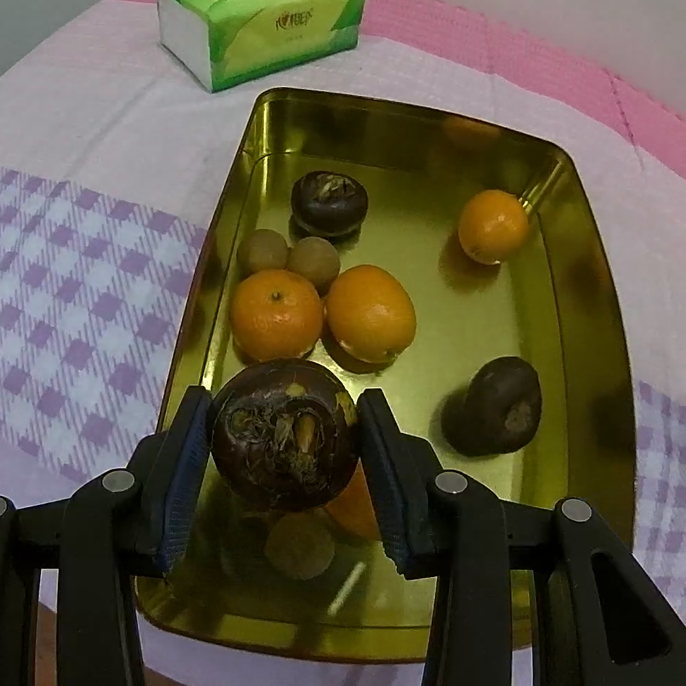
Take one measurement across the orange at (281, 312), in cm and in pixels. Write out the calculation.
Physical size ≈ 3.6 cm
Opposite edges: (230, 318), (322, 308)
Size in pixels = √((322 - 230)² + (318 - 308)²) = 93 px
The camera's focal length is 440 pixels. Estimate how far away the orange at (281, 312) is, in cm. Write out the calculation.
Depth = focal length × physical size / size in pixels = 440 × 3.6 / 93 = 17.0 cm
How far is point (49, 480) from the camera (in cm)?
15.7
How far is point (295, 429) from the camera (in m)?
0.099
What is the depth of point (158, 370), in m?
0.184
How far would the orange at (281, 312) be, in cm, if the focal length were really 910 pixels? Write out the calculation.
Depth = focal length × physical size / size in pixels = 910 × 3.6 / 93 = 35.2 cm
